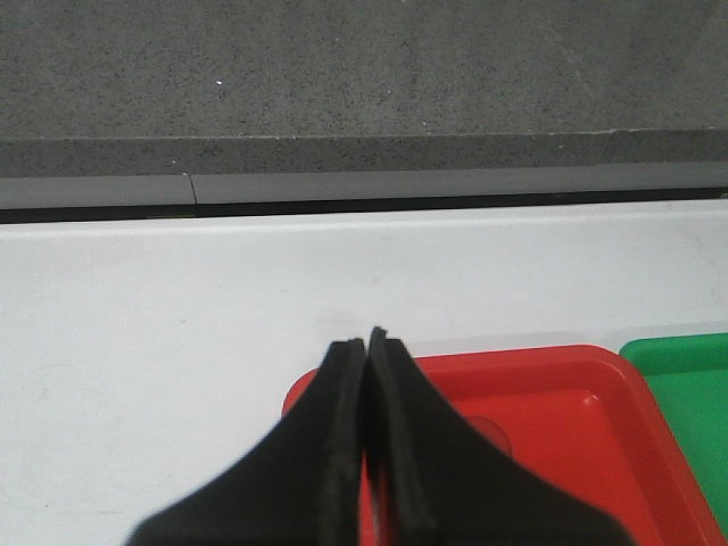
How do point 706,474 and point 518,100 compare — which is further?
point 518,100

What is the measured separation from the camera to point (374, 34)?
58.9 centimetres

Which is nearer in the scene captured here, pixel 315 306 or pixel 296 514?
pixel 296 514

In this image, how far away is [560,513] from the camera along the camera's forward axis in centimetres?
6.1

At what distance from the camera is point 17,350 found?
1.411 feet

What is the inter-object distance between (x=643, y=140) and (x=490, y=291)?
0.643ft

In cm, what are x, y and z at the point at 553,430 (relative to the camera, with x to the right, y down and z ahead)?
(13.8, 13.4, 41.2)

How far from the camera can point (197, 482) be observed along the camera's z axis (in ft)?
1.230

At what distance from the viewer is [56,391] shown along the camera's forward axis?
1.349ft

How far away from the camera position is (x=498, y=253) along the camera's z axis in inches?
20.80

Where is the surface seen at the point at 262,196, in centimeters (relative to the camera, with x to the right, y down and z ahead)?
(-9.9, -5.0, 53.8)

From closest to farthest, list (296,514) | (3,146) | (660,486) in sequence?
(296,514), (660,486), (3,146)

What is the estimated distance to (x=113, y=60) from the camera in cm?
52.6

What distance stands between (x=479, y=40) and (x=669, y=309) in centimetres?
32.6

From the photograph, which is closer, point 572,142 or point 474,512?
point 474,512

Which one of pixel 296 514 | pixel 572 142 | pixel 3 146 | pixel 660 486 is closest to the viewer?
pixel 296 514

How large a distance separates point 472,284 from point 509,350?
0.093 meters

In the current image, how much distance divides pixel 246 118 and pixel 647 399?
1.254 feet

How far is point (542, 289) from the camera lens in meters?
0.502

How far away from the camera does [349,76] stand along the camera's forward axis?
1.755ft

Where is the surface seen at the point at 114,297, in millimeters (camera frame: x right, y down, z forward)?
(-209, 41, 468)

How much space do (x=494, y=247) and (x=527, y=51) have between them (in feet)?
0.700

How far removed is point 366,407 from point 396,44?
1.730 ft
